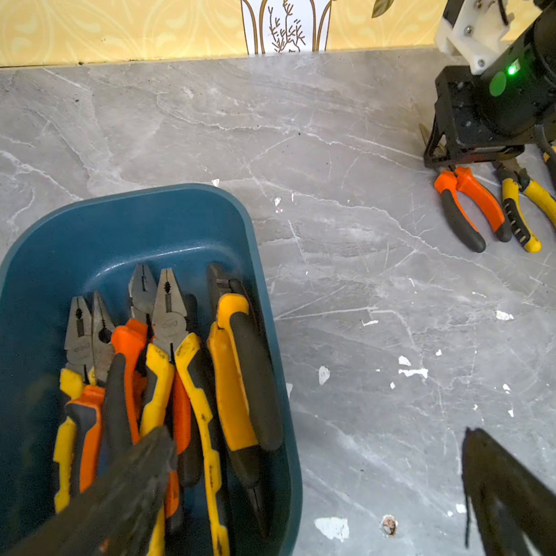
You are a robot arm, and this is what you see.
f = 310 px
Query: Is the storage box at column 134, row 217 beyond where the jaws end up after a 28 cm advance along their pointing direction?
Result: no
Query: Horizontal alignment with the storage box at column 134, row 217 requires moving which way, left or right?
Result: left
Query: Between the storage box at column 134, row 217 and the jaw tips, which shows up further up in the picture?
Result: the storage box at column 134, row 217
